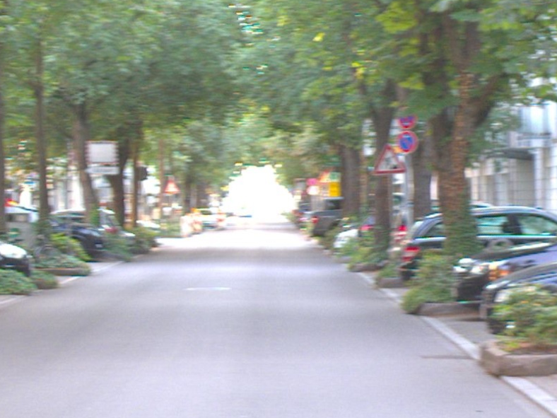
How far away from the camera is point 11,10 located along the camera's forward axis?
40.4m

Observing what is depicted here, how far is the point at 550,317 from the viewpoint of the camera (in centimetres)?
2239

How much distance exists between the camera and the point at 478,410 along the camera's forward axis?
18655 millimetres

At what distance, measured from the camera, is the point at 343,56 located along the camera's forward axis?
61154 millimetres

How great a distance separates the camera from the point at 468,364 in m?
23.9

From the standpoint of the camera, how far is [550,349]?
73.6 feet
